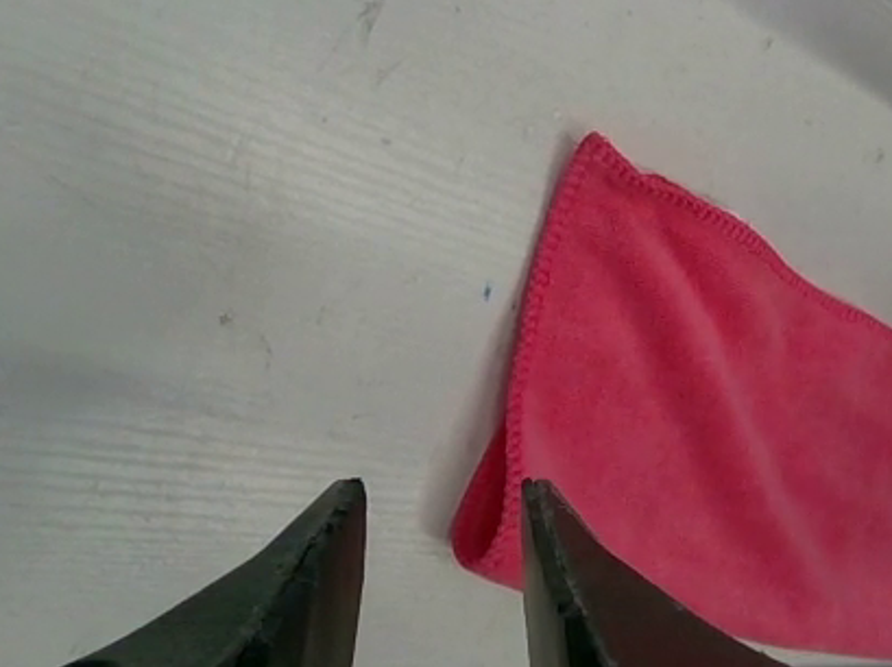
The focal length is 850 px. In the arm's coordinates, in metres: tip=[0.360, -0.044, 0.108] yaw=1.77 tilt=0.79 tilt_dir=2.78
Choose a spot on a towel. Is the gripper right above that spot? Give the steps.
Towel: at (760, 439)
Where the gripper would land: (290, 375)
Error right in the image ≈ 0.168 m
Error up in the image ≈ -0.040 m
Image right, in the arm's axes = (cos(yaw), sin(yaw)) = (cos(1.77), sin(1.77)) = (-0.198, 0.980)
Image up, in the arm's axes = (-sin(yaw), cos(yaw)) = (-0.980, -0.198)
Move = error right × image right + error up × image up = 0.168 × (-0.198, 0.980) + (-0.040) × (-0.980, -0.198) = (0.006, 0.173) m
Target = tip + move = (0.360, -0.044) + (0.006, 0.173) = (0.366, 0.129) m
Distance to move = √(0.006² + 0.173²) = 0.173 m
Lined up (within 0.02 m)? 0.173 ≥ 0.02, so no
